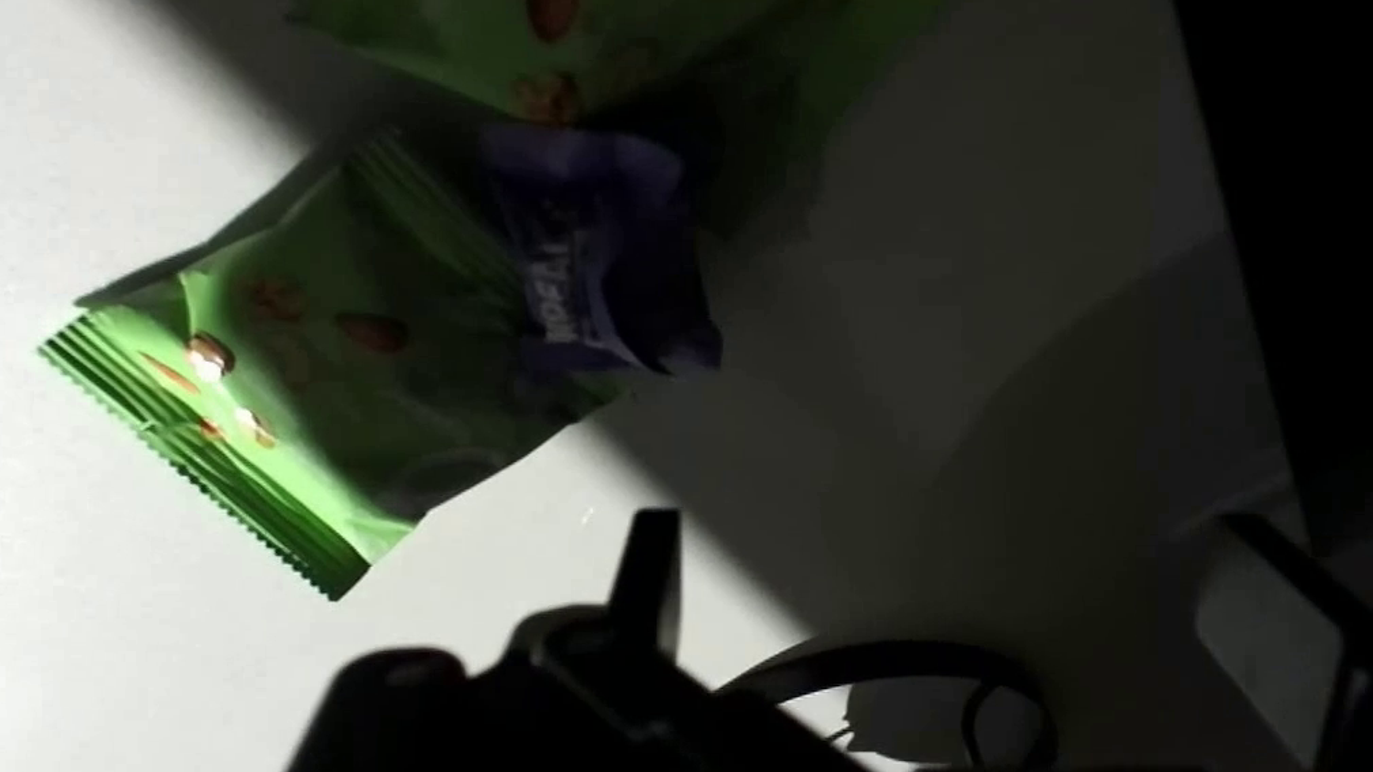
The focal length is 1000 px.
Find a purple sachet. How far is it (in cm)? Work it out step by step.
Location: (608, 248)
Opposite edges: (520, 264), (693, 228)
Apparent span = √((693 - 520)² + (264 - 228)²) = 177 px
Physical span ≈ 3.8 cm
Depth = focal length × physical span / apparent span = 1000 × 3.8 / 177 = 21.5 cm
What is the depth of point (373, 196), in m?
0.198
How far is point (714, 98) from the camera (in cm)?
21.1
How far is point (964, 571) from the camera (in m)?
0.356
